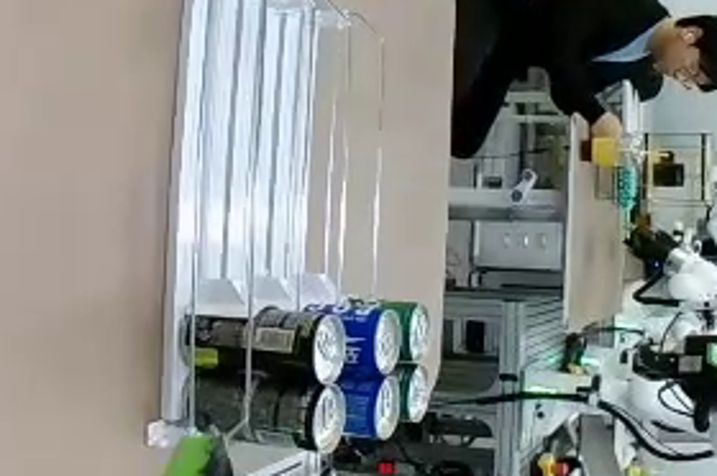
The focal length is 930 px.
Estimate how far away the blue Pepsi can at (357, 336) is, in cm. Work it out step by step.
Physical span ~ 6.1 cm
Endpoints: (354, 301), (362, 378)
Apparent span = sqrt((362 - 354)**2 + (378 - 301)**2) = 77 px
Depth = focal length * physical span / apparent span = 930 * 6.1 / 77 = 73.7 cm
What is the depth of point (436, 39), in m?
1.23
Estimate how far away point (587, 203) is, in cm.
263.1
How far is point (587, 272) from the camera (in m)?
2.69
